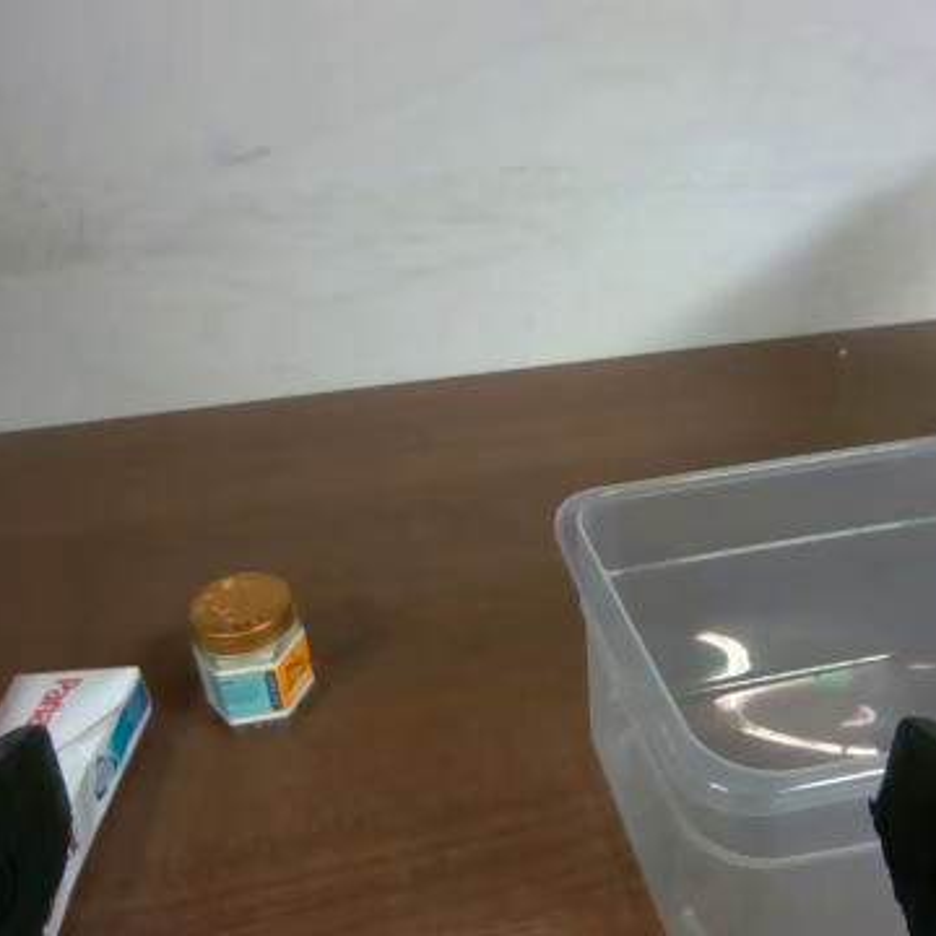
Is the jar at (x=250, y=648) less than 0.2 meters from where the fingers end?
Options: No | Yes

No

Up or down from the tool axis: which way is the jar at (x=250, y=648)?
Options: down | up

down

